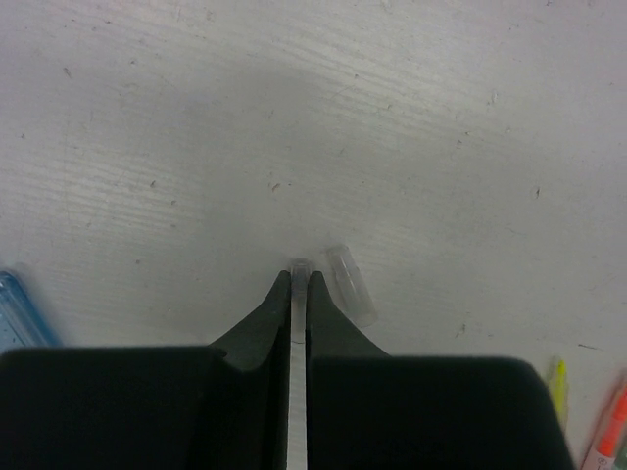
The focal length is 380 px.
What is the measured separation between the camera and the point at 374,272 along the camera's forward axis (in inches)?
6.08

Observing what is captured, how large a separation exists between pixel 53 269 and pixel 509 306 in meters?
0.19

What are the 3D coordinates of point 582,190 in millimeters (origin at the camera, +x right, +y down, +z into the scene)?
(104, -19, 150)

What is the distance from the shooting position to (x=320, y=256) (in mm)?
151

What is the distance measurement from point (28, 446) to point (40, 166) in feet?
0.44

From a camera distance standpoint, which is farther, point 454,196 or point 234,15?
point 454,196

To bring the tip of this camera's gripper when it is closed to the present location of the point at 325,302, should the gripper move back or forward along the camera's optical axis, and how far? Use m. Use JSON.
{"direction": "back", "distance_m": 0.032}

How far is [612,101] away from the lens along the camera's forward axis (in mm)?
140

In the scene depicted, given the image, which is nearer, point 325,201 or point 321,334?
point 321,334

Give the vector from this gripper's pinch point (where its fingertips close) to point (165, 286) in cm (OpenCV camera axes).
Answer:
(-5.3, -0.5, 0.2)

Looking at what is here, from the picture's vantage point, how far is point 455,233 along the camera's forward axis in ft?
0.50

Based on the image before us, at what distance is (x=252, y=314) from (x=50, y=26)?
112 millimetres

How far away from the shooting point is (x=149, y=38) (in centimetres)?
12.3

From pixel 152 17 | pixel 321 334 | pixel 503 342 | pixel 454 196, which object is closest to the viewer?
pixel 321 334

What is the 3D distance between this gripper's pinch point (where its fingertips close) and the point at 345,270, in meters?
0.02

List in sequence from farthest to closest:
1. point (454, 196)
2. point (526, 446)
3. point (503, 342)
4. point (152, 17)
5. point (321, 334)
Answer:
point (503, 342) > point (454, 196) > point (152, 17) > point (321, 334) > point (526, 446)

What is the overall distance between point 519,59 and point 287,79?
8.2 centimetres

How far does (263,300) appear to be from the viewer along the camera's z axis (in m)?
0.12

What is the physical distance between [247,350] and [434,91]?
0.11 m

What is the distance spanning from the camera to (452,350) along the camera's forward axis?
0.553 feet

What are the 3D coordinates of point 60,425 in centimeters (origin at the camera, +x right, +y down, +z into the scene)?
(-2.1, 1.5, 3.1)

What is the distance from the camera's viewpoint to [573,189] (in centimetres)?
15.0

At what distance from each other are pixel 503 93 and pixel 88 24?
0.466 feet

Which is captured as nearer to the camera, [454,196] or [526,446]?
[526,446]

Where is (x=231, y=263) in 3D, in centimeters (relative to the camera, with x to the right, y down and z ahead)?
(-3.4, 1.0, 14.9)

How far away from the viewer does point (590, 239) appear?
15.7 centimetres

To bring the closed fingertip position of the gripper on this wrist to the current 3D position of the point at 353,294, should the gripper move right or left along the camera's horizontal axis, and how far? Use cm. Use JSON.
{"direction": "right", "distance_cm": 2.2}
